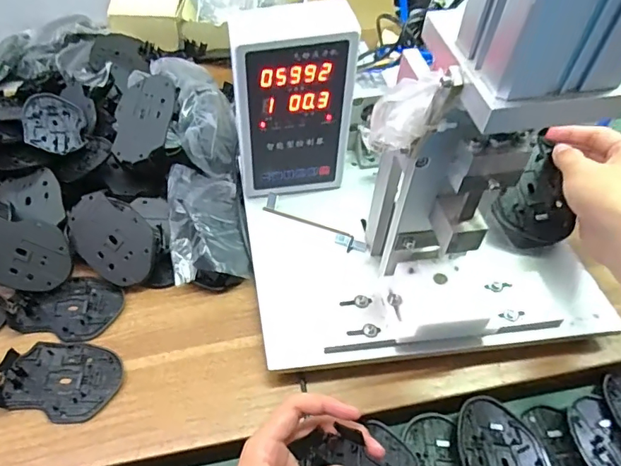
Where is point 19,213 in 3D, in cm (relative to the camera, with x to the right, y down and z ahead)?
(-31.3, -2.2, 47.6)

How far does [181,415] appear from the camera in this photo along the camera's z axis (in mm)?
397

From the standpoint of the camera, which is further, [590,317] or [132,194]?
[132,194]

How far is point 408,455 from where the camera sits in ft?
1.299

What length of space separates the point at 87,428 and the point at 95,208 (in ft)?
0.725

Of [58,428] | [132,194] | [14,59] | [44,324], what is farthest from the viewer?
[14,59]

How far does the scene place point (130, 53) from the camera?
72.1cm

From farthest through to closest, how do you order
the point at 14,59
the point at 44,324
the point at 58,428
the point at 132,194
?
1. the point at 14,59
2. the point at 132,194
3. the point at 44,324
4. the point at 58,428

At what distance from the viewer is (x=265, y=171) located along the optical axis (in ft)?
1.700

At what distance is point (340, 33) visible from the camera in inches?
16.77

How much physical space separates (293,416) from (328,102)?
0.285 m

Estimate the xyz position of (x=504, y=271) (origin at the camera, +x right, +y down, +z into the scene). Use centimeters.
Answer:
(17.2, 3.6, 47.5)

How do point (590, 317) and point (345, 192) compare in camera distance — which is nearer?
point (590, 317)

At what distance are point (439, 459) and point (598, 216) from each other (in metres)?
0.229

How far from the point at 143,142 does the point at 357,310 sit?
299mm

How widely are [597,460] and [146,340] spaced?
38.7 cm

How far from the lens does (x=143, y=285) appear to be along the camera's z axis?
471 mm

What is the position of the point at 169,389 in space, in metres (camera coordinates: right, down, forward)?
(-0.127, 0.141, 0.411)

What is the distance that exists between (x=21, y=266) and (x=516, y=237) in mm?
491

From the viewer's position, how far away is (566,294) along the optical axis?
48.6cm

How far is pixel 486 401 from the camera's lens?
435 millimetres

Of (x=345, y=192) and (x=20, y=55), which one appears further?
(x=20, y=55)

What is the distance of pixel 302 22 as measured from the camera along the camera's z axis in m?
0.432
